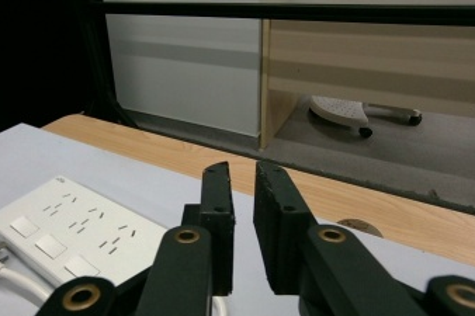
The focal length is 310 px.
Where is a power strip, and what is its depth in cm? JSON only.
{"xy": [75, 235], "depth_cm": 27.2}
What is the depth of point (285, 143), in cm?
161.8
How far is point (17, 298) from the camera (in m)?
0.252
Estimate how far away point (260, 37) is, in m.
1.284
